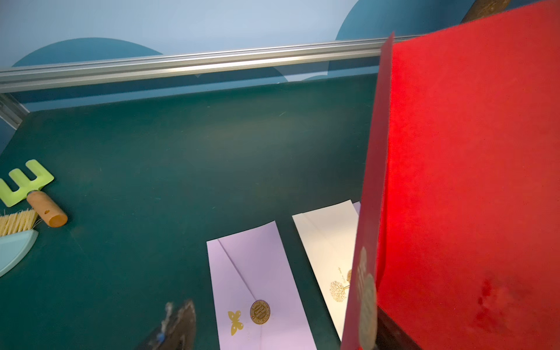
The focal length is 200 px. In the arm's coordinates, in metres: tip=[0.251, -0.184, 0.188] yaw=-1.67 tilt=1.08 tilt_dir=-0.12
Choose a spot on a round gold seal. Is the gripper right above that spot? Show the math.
Round gold seal: at (259, 308)
Where the gripper would land: (270, 323)
Gap right in the picture ≈ -0.014 m
Gap up in the picture ≈ 0.016 m
Picture right, in the arm's axes = (cos(yaw), sin(yaw)) = (cos(-1.67), sin(-1.67)) = (-0.099, -0.995)
Picture up, in the arm's axes = (-sin(yaw), cos(yaw)) = (0.995, -0.099)
Move = gap right · picture right + gap up · picture up = -0.014 · (-0.099, -0.995) + 0.016 · (0.995, -0.099) = (0.017, 0.012) m
Target = tip + move = (0.251, -0.184) + (0.017, 0.012) = (0.268, -0.172) m
Distance to move = √(0.017² + 0.012²) = 0.021 m
Lined up (within 0.02 m)? 0.021 ≥ 0.02, so no
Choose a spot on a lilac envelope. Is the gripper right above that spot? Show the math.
Lilac envelope: at (249, 266)
Where the gripper would land: (270, 323)
Gap right in the picture ≈ -0.029 m
Gap up in the picture ≈ 0.063 m
Picture right, in the arm's axes = (cos(yaw), sin(yaw)) = (cos(-1.67), sin(-1.67)) = (-0.099, -0.995)
Picture up, in the arm's axes = (-sin(yaw), cos(yaw)) = (0.995, -0.099)
Move = gap right · picture right + gap up · picture up = -0.029 · (-0.099, -0.995) + 0.063 · (0.995, -0.099) = (0.066, 0.023) m
Target = tip + move = (0.251, -0.184) + (0.066, 0.023) = (0.317, -0.161) m
Distance to move = √(0.066² + 0.023²) = 0.070 m
Lined up (within 0.02 m)? 0.070 ≥ 0.02, so no
